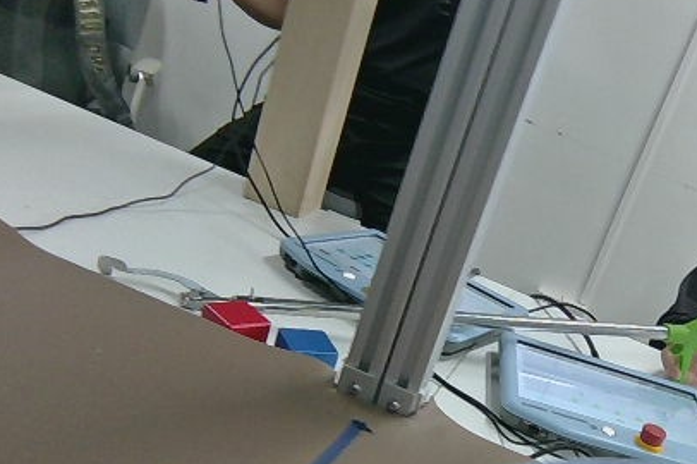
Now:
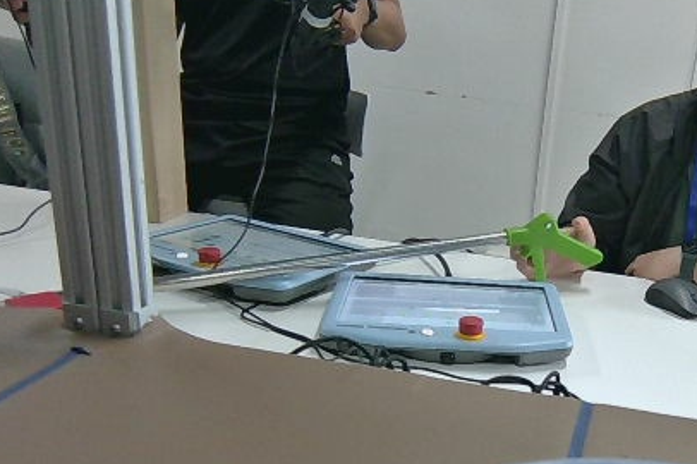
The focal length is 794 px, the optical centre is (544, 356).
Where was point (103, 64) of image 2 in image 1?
[494, 156]
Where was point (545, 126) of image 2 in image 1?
[631, 182]
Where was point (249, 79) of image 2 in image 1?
[397, 84]
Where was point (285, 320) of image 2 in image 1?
[454, 375]
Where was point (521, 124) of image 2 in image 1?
[608, 174]
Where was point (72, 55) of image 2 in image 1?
[463, 138]
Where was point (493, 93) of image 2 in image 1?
[589, 137]
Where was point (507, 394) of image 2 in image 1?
out of view
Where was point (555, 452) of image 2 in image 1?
out of view
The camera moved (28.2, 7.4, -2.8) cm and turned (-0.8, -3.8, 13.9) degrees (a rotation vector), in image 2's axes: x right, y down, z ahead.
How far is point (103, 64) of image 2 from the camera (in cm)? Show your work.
In image 1: (494, 156)
Lens distortion: small
Corrected for the turn = (494, 156) rotated by (0.8, 3.8, -13.9) degrees = (498, 157)
Parallax in x = 498 - 103 = 395 px
Pixels from centre = 498 - 544 = -46 px
Depth = (focal length * move right - pixels from centre * move ahead) / parallax = (794 * 28.2 - (-46) * (-2.8)) / 395 = (22390.8 - 128.8) / 395 = 22262 / 395 = 56.4 cm
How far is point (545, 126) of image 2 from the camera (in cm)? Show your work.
In image 1: (631, 182)
Lens distortion: small
Corrected for the turn = (631, 182) rotated by (0.8, 3.8, -13.9) degrees = (638, 147)
Parallax in x = 638 - 545 = 93 px
Pixels from centre = 638 - 544 = 94 px
Depth = (focal length * move right - pixels from centre * move ahead) / parallax = (794 * 28.2 - 94 * (-2.8)) / 93 = (22390.8 - (-263.2)) / 93 = 22654 / 93 = 243.6 cm
